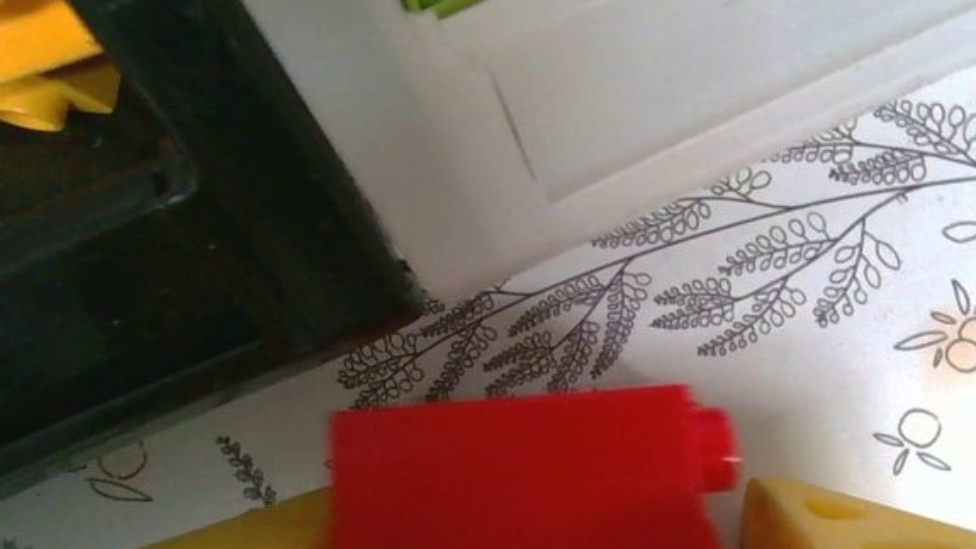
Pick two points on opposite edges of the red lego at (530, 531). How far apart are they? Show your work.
Physical size ≈ 4.1 cm
Edges: (333, 531), (712, 531)
Size in the image = 712 − 333 = 379 px
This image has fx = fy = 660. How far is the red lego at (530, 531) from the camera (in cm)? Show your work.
Depth = focal length × physical size ÷ size in the image = 660 × 4.1 ÷ 379 = 7.1 cm
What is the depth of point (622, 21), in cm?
6.3
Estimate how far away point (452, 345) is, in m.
0.101
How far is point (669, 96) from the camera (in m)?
0.068
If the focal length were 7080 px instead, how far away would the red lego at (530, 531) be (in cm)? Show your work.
Depth = focal length × physical size ÷ size in the image = 7080 × 4.1 ÷ 379 = 76.6 cm
